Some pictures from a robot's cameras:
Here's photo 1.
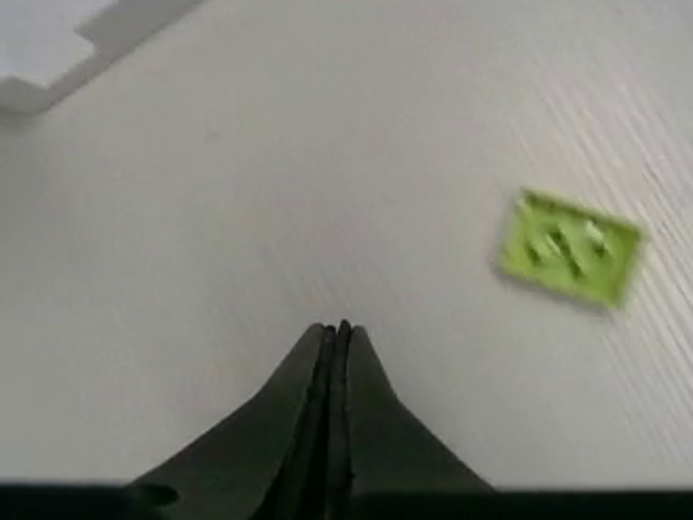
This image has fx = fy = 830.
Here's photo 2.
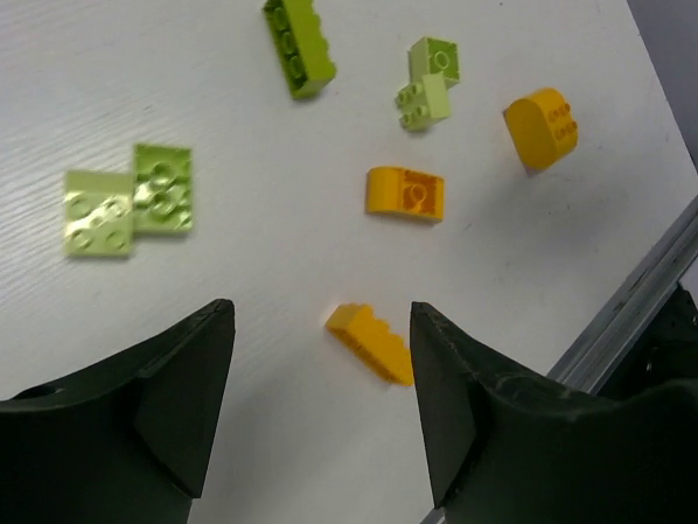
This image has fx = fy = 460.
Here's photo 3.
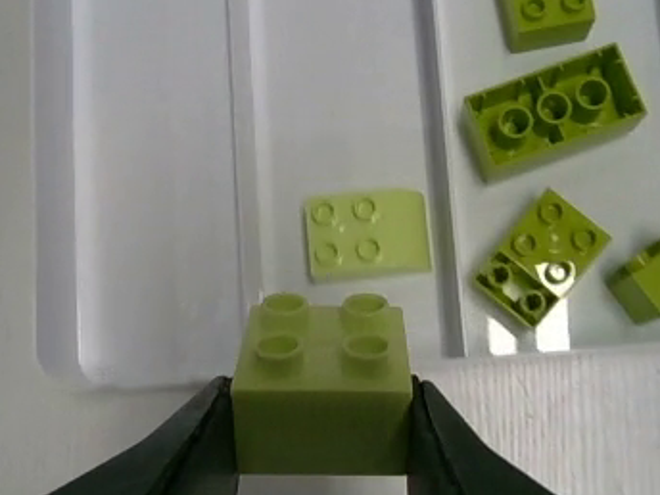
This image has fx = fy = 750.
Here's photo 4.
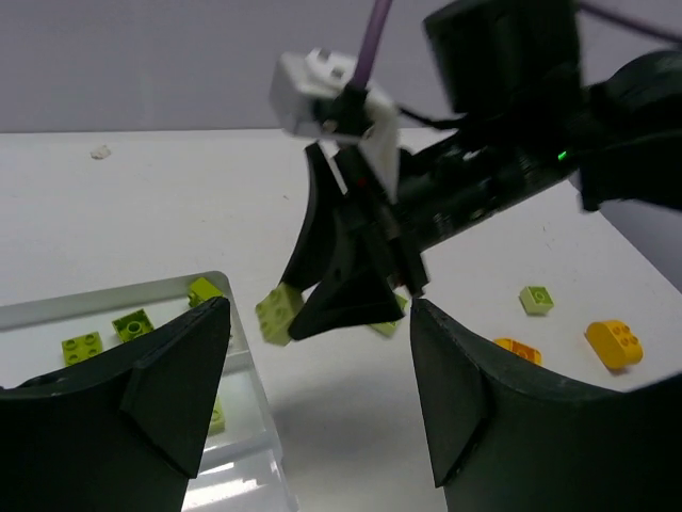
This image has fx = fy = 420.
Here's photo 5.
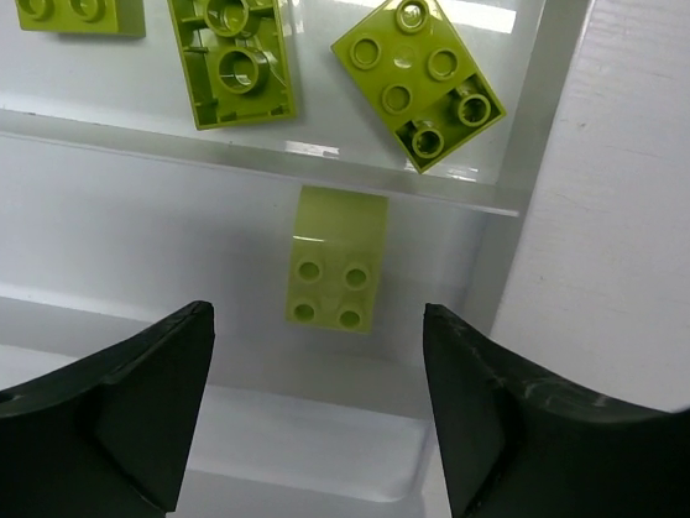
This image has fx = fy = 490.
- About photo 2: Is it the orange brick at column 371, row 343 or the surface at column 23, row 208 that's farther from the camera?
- The orange brick at column 371, row 343
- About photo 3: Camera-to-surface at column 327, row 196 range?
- Roughly 298 millimetres
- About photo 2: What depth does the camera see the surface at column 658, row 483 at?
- Roughly 40 millimetres
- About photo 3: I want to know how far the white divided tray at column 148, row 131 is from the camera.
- Roughly 334 millimetres
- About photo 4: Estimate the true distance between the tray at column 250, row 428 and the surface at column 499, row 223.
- Roughly 509 millimetres
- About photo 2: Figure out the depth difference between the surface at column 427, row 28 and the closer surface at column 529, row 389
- Roughly 294 millimetres
